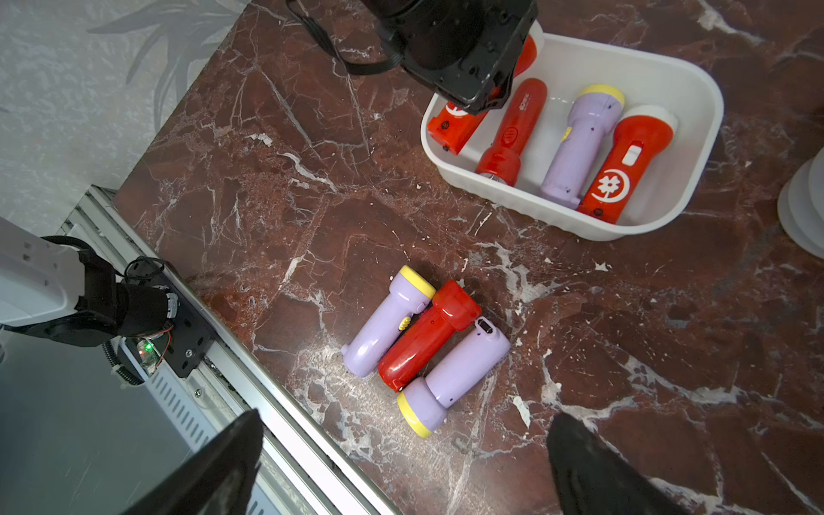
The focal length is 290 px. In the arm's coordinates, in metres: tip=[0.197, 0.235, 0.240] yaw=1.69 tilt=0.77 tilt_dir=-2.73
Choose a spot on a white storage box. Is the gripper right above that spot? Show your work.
White storage box: pixel (534, 210)
Going straight down, the gripper lands at: (458, 371)
Offset right in the image ≈ 0.082 m
Offset up in the image ≈ 0.146 m
Image right, in the arm's axes = (cos(yaw), sin(yaw)) = (cos(1.69), sin(1.69)) = (-0.119, 0.993)
Image up, in the arm's axes = (-sin(yaw), cos(yaw)) = (-0.993, -0.119)
Move = offset right × image right + offset up × image up = 0.082 × (-0.119, 0.993) + 0.146 × (-0.993, -0.119) = (-0.155, 0.064) m
Target = tip + move = (0.197, 0.235) + (-0.155, 0.064) = (0.042, 0.299) m
Distance to move = √((-0.155)² + 0.064²) = 0.168 m
Lined up (within 0.02 m)? 0.168 ≥ 0.02, so no
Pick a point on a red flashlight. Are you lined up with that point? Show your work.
Red flashlight: pixel (513, 134)
Going straight down, the gripper lands at: (458, 371)
Offset right in the image ≈ 0.068 m
Offset up in the image ≈ 0.224 m
Image right, in the arm's axes = (cos(yaw), sin(yaw)) = (cos(1.69), sin(1.69)) = (-0.119, 0.993)
Image up, in the arm's axes = (-sin(yaw), cos(yaw)) = (-0.993, -0.119)
Move = offset right × image right + offset up × image up = 0.068 × (-0.119, 0.993) + 0.224 × (-0.993, -0.119) = (-0.231, 0.041) m
Target = tip + move = (0.197, 0.235) + (-0.231, 0.041) = (-0.034, 0.276) m
Distance to move = √((-0.231)² + 0.041²) = 0.235 m
Lined up (within 0.02 m)? 0.235 ≥ 0.02, so no
